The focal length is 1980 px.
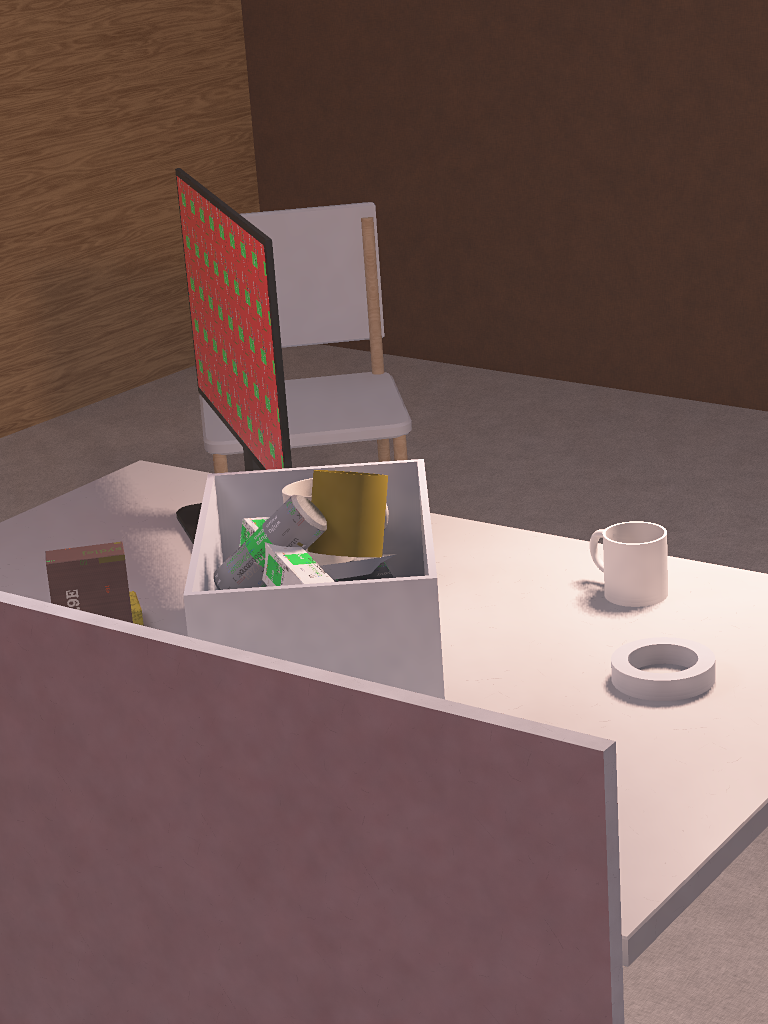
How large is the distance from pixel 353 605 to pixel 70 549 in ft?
1.186

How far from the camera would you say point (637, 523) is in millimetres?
2388

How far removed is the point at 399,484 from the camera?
2.384 m

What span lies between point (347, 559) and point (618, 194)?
11.587ft

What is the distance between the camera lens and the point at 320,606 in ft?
6.675

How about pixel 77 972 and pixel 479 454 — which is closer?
pixel 77 972

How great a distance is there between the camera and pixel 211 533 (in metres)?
2.290

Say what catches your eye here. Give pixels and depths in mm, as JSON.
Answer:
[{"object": "mug", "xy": [633, 563], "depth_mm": 2329}, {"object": "can", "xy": [277, 531], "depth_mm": 2148}]

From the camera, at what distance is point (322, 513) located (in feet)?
7.178

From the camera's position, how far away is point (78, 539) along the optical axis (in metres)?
2.691

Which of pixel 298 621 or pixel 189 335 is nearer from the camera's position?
pixel 298 621

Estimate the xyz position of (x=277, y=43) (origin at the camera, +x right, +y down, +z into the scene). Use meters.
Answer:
(-0.335, -1.475, 6.248)

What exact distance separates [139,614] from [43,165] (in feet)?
11.987

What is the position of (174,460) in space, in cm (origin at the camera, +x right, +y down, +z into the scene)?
(-58.1, -14.3, 550.0)

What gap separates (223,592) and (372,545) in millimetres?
228

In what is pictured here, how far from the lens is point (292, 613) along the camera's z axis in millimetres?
2037

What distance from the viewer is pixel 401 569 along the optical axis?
7.947 ft
